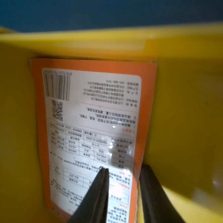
The up/down move of the end effector in its own frame that lines it up with the bag at (89, 115) is 37 millimeters up.
To be level with the bag at (89, 115), the gripper must still advance 25 millimeters.
The arm's lateral step to align the jaws with the bag at (89, 115) is 30 millimeters left.
